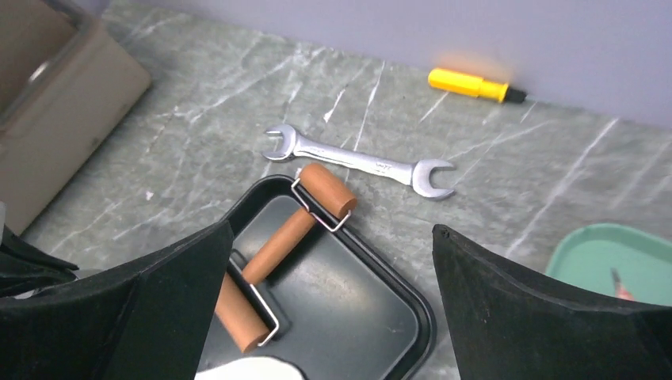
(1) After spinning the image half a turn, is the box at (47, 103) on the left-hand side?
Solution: no
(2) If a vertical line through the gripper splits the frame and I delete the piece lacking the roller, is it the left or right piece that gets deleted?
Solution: right
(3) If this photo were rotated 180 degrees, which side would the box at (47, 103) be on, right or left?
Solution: right
